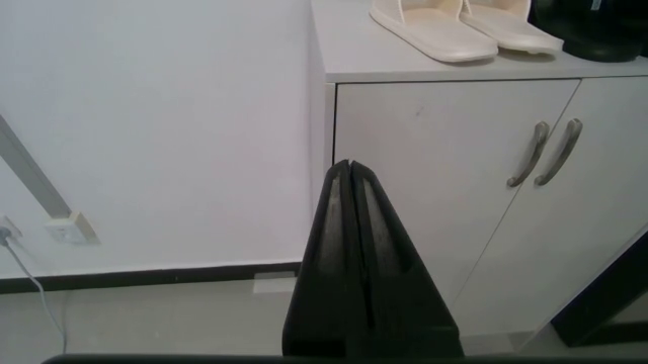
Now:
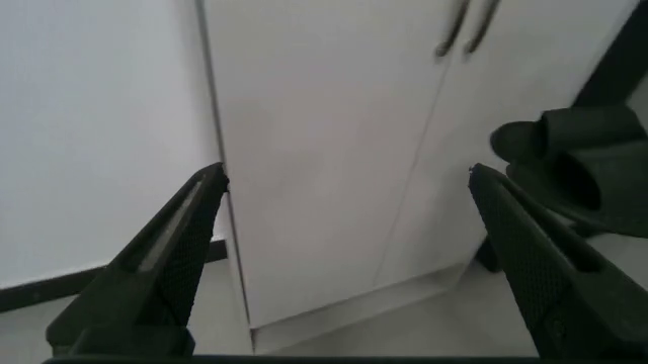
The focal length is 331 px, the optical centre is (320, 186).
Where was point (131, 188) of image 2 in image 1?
[253, 216]
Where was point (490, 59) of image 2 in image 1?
[562, 186]
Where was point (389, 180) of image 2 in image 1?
[456, 262]
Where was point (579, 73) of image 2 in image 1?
out of view
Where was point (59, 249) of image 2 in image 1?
[198, 249]
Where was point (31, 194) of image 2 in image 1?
[190, 213]
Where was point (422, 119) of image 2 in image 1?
[492, 224]
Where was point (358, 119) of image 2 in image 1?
[436, 224]
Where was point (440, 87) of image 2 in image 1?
[511, 204]
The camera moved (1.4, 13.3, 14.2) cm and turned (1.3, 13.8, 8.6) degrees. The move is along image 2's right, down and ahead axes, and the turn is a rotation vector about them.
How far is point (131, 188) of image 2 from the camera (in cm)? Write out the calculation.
Match in image 1: (253, 216)
Lens distortion: small
Corrected for the turn = (253, 216) rotated by (-1.3, -13.8, -8.6) degrees = (170, 243)
Disparity in y = 243 - 188 = 55 px
Pixels from centre = 243 - 186 = 57 px
Depth = (focal length * move down - pixels from centre * move ahead) / disparity = (331 * 13.3 - 57 * 14.2) / 55 = (4402.3 - 809.4) / 55 = 3592.9 / 55 = 65.3 cm
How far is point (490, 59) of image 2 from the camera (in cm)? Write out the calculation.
Match in image 1: (562, 186)
Lens distortion: small
Corrected for the turn = (562, 186) rotated by (-1.3, -13.8, -8.6) degrees = (455, 167)
Disparity in y = 167 - 59 = 108 px
Pixels from centre = 167 - 186 = -19 px
Depth = (focal length * move down - pixels from centre * move ahead) / disparity = (331 * 13.3 - (-19) * 14.2) / 108 = (4402.3 - (-269.8)) / 108 = 4672.1 / 108 = 43.3 cm
